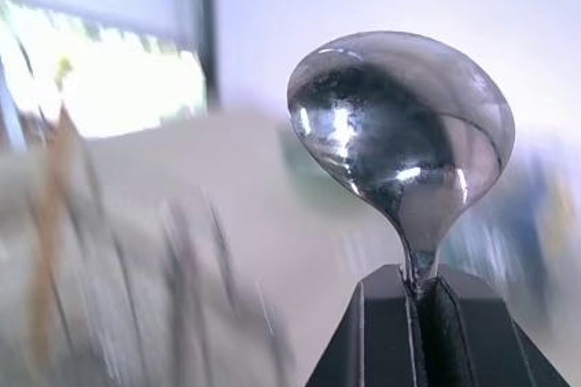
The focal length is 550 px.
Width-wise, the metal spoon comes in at 3.8 cm.
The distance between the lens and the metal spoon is 10.2 cm.
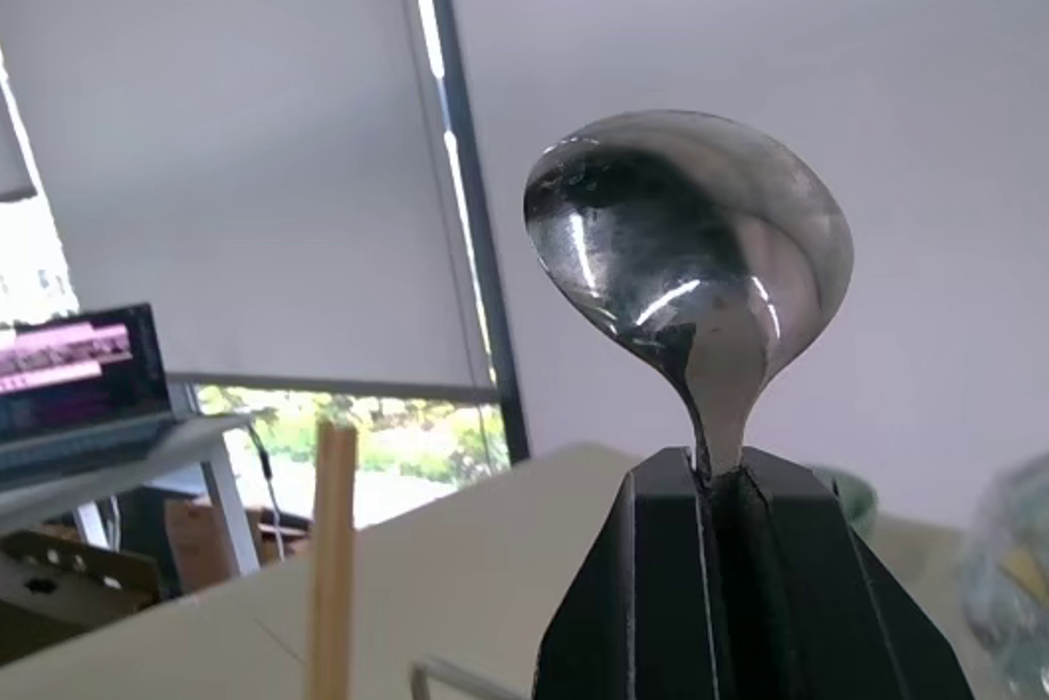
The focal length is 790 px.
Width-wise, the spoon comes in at 3.7 cm.
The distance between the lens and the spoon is 9.9 cm.
